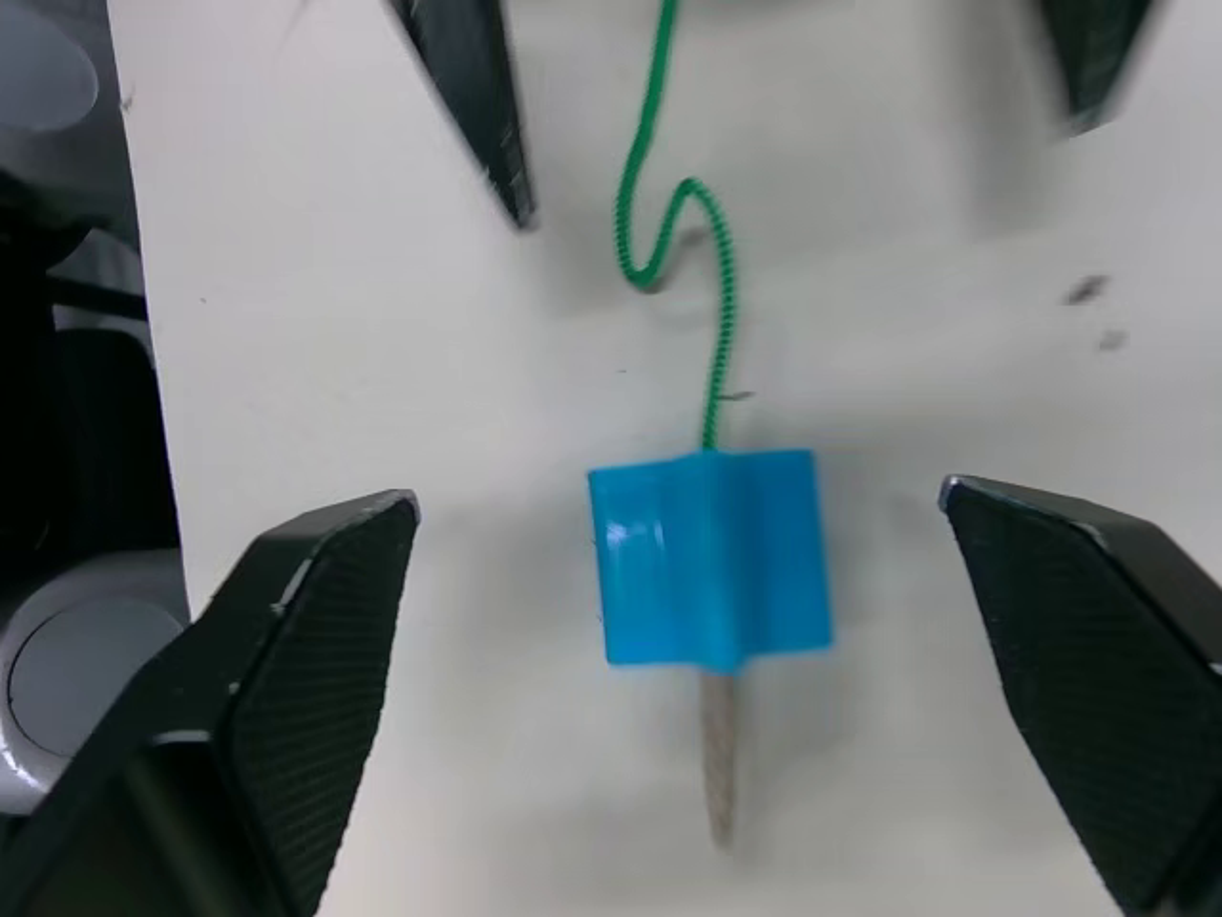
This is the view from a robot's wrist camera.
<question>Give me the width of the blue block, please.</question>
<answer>3.3cm</answer>
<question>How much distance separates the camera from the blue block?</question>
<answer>10.4cm</answer>
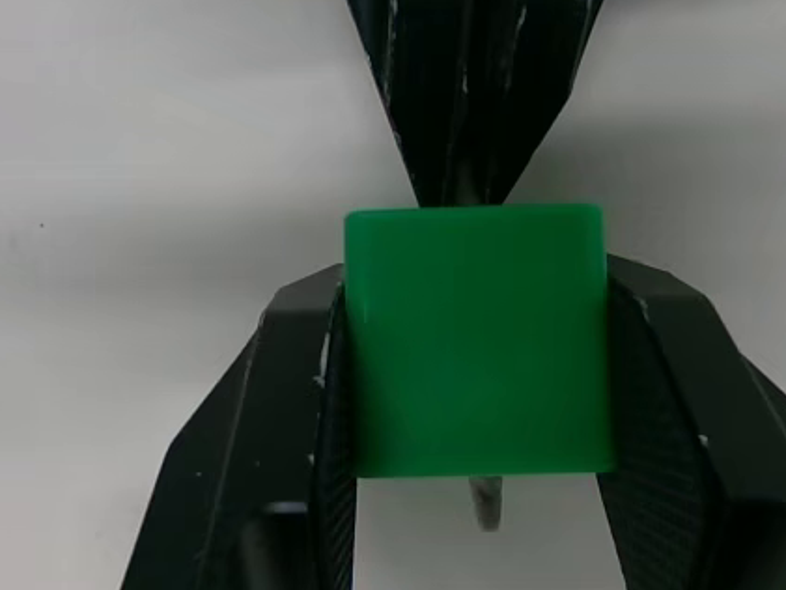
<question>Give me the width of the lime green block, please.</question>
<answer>2.7cm</answer>
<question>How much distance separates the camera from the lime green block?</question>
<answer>7.8cm</answer>
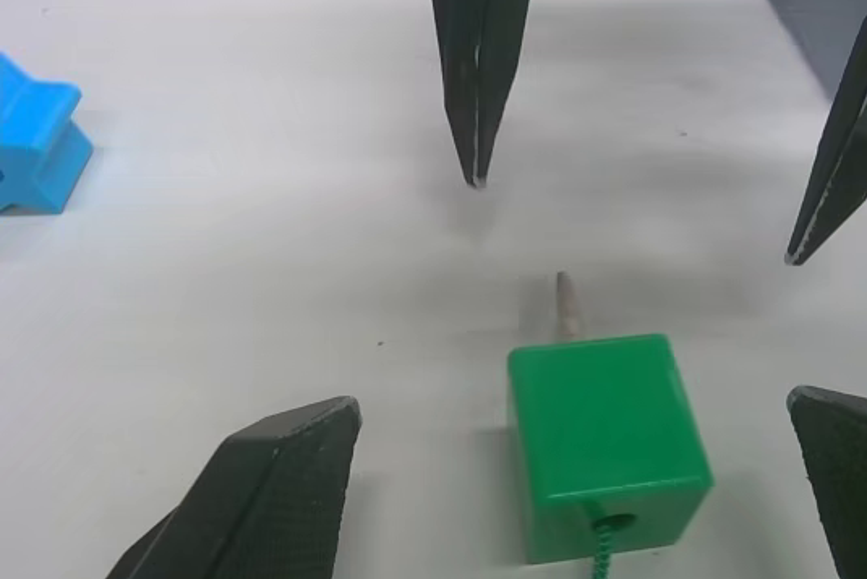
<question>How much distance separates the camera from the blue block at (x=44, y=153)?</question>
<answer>16.2cm</answer>
